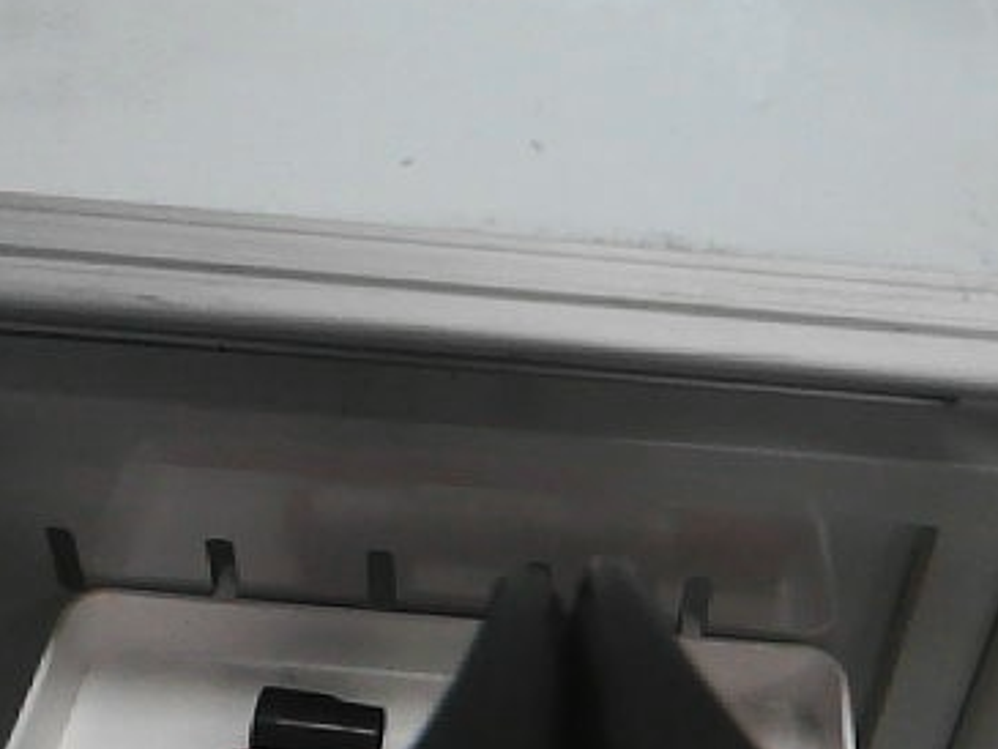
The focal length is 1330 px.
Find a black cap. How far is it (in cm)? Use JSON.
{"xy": [296, 720], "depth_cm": 33.5}
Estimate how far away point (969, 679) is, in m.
0.332
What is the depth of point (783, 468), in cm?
28.8
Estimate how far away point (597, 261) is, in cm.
22.6
